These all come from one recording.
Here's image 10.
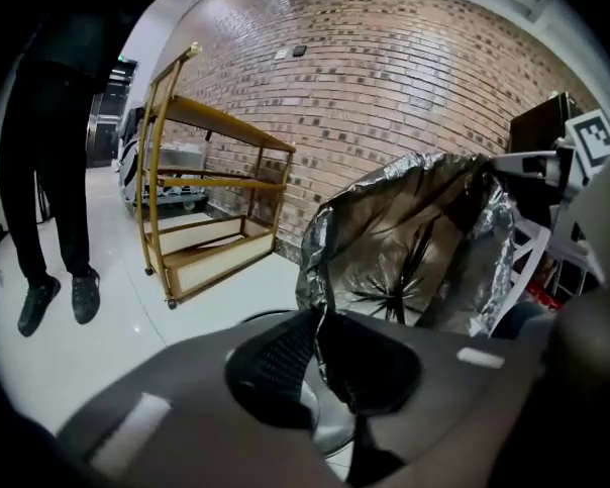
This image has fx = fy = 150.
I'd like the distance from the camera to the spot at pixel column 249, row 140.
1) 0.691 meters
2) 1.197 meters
1
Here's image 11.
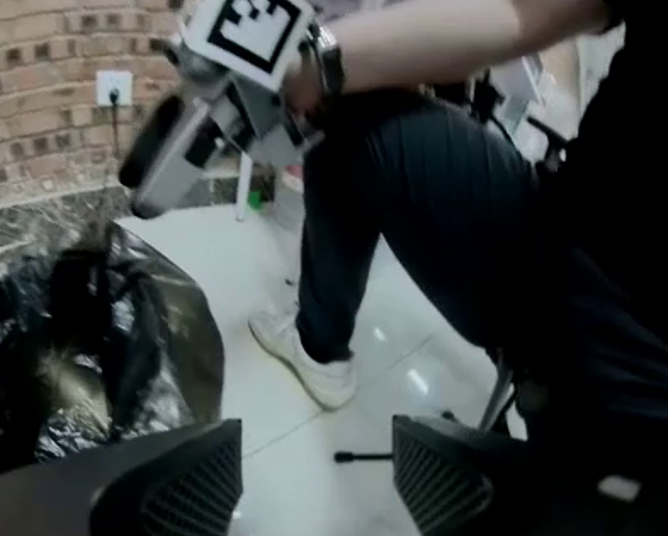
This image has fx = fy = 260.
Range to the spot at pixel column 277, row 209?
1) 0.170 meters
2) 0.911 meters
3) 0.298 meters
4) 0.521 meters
2
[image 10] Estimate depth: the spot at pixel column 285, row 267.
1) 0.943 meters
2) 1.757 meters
1
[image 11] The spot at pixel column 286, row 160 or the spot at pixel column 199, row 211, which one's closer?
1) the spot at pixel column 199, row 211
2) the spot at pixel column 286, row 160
2
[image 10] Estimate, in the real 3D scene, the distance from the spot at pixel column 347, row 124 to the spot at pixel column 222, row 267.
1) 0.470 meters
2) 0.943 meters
2
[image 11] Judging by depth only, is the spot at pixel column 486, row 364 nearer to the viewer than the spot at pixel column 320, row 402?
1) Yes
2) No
2
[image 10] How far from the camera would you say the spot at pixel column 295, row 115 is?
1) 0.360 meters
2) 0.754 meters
2
